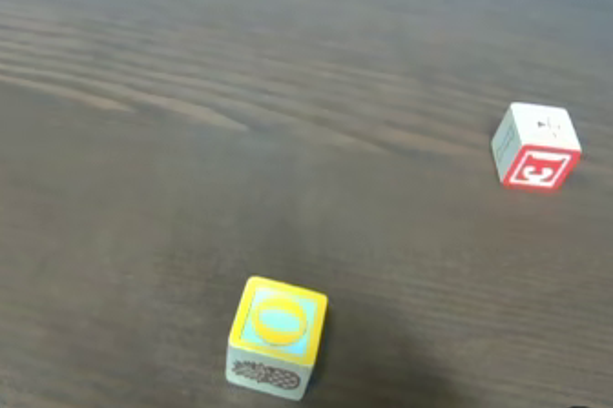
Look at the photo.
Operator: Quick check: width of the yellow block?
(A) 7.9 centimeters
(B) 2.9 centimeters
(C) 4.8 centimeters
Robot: (B)
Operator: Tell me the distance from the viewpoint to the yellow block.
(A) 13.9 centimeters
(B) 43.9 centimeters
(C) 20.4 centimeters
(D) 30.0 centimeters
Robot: (C)
